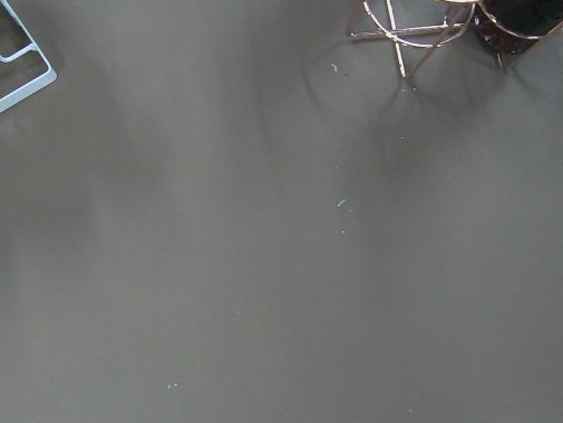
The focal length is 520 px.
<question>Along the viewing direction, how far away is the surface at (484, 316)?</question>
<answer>41.2 cm</answer>
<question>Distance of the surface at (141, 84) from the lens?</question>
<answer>41.9 cm</answer>
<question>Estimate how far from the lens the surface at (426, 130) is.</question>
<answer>43.7 cm</answer>
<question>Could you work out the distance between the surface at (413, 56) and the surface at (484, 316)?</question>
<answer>22.3 cm</answer>
